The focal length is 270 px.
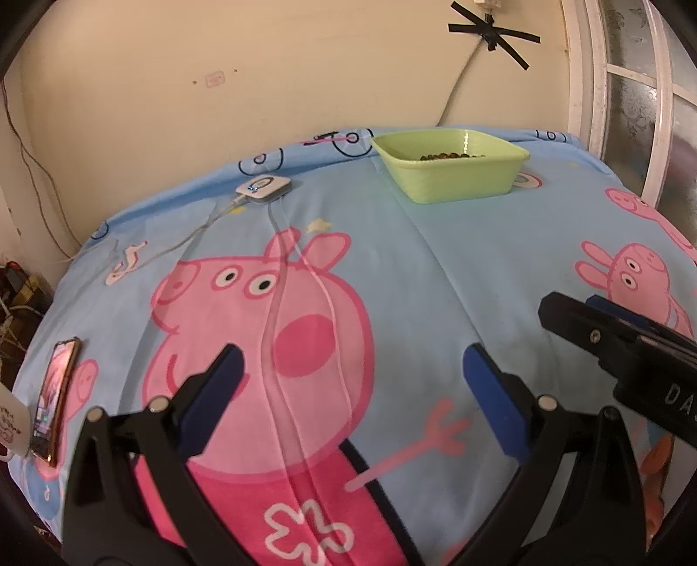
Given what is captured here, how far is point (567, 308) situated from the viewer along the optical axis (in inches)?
3.65

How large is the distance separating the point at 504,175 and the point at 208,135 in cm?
47.2

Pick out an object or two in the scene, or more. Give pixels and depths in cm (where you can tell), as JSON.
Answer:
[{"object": "mug", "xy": [11, 418]}, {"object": "phone", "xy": [55, 396]}, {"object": "light green plastic tub", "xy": [453, 168], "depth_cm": 24.0}, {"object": "white charger puck", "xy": [264, 187], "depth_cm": 36.4}]

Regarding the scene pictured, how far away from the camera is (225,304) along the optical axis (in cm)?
20.7

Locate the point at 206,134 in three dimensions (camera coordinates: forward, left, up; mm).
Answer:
(384, 263, 258)

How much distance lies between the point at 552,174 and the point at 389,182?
10.72 inches

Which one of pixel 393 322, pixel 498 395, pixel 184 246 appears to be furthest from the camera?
pixel 184 246

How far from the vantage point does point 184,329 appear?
0.191 metres

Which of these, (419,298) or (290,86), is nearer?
(419,298)

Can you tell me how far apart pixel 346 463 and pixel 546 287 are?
0.593ft

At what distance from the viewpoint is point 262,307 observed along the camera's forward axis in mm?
198

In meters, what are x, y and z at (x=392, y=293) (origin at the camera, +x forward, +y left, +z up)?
(0.189, -0.028, -0.012)

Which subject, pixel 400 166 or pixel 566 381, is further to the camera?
pixel 400 166

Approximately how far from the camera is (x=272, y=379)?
0.492 feet

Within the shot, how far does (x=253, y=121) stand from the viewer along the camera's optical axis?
1.281ft

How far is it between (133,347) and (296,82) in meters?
0.444

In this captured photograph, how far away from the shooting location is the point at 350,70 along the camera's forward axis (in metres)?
0.356

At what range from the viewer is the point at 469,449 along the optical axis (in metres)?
0.103
